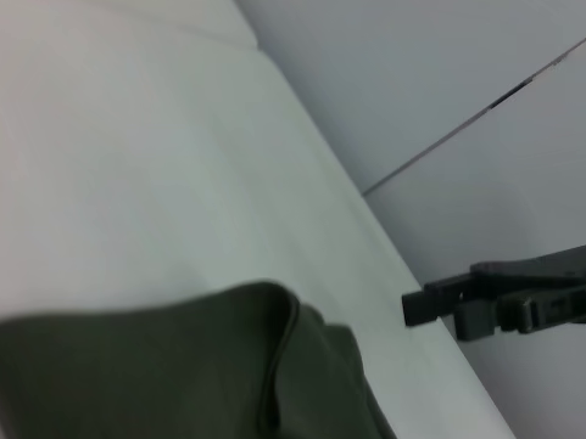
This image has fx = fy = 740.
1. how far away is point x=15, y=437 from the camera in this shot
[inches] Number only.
11.1
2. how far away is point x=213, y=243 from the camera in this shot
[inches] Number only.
19.6
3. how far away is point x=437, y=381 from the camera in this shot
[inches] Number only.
27.1
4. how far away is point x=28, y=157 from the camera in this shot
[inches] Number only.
15.5
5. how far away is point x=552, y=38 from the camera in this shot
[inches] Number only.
30.4
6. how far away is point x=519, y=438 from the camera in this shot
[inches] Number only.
32.7
